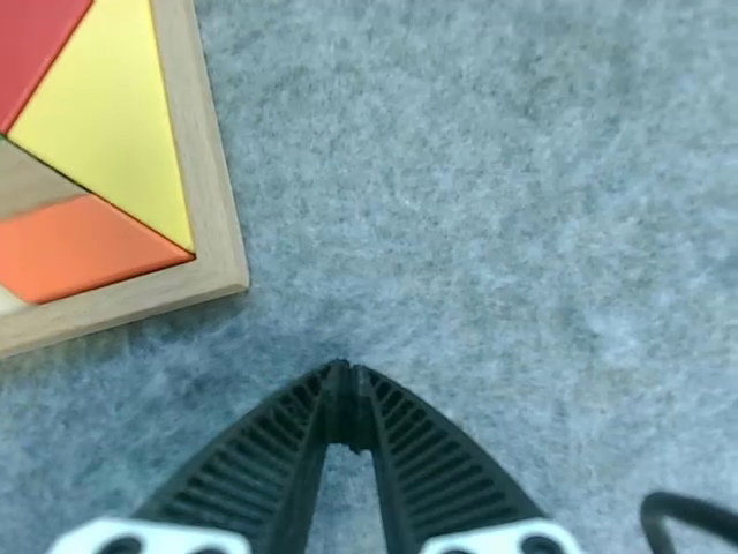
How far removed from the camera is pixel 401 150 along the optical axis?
0.144 meters

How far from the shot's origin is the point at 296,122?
0.491 ft

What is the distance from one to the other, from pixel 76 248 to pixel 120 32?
6.3 cm

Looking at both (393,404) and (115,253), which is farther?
(115,253)

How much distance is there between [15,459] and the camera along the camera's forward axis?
146 mm

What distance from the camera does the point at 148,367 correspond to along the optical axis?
145mm

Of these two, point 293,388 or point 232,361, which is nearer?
point 293,388

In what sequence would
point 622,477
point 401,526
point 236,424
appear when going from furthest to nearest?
point 622,477 > point 236,424 > point 401,526

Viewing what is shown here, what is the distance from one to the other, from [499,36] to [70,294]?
0.450 ft

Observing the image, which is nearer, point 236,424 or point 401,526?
point 401,526

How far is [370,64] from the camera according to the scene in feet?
0.489

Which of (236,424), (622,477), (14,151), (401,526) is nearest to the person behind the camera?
(401,526)

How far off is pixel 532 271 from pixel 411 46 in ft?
0.237

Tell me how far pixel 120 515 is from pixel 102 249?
71 millimetres

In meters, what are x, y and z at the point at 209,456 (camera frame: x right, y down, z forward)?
(-0.031, 0.032, 0.093)

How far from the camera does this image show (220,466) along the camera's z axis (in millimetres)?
91

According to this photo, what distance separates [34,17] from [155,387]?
0.378ft

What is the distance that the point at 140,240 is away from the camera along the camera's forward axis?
139mm

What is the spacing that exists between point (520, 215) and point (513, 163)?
0.014 m

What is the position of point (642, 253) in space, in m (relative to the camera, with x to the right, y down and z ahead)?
(0.066, -0.006, 0.133)

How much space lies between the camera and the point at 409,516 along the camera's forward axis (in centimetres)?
8.3

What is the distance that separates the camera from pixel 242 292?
14.4 cm

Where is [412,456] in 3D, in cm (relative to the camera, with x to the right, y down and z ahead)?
(0.6, 3.3, 9.5)
